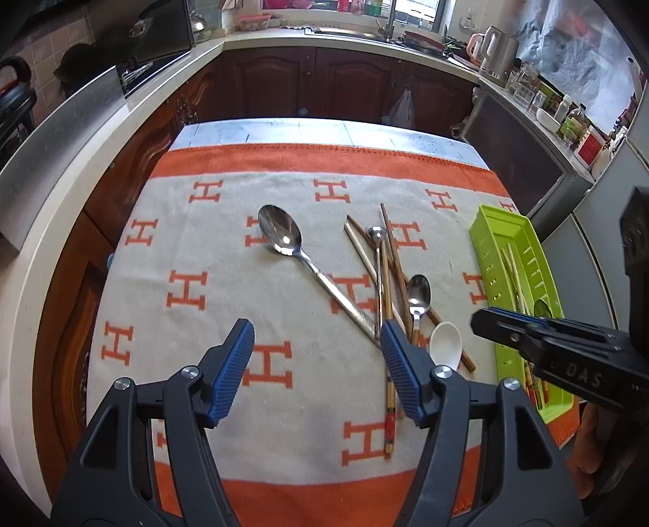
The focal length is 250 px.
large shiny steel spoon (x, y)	(281, 235)
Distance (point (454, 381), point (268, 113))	109.1 centimetres.
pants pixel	Can't see any pants.
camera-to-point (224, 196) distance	31.4 centimetres.
